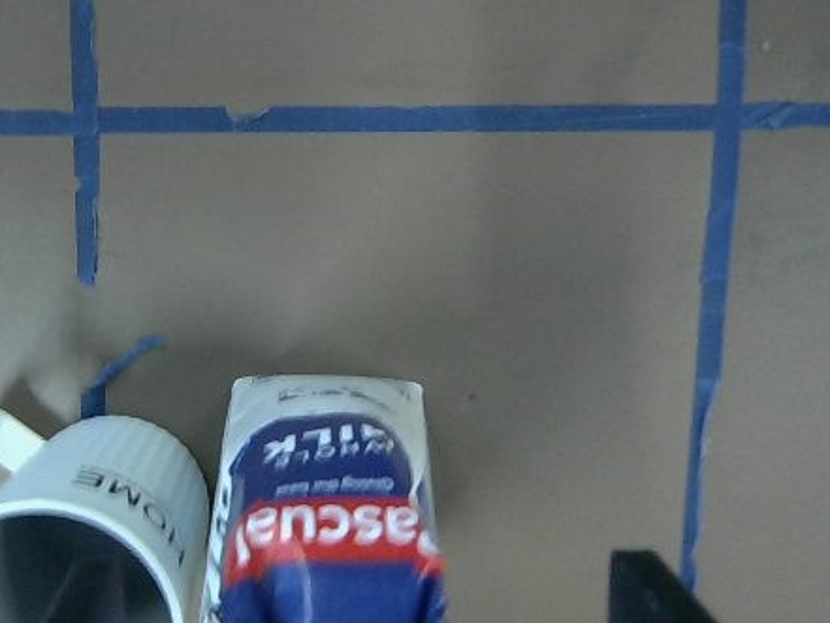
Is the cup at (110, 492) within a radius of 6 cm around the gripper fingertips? No.
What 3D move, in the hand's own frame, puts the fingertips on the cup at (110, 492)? Left: 7.2 cm, down: 2.5 cm, forward: 11.8 cm.
